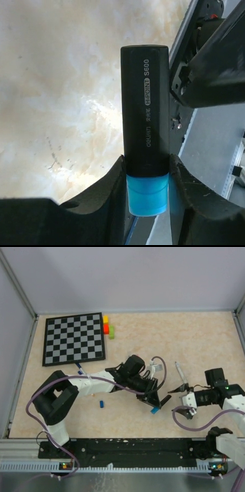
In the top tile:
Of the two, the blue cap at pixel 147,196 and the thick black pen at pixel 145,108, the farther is the blue cap.
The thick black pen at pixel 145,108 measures 1.0 inches across.
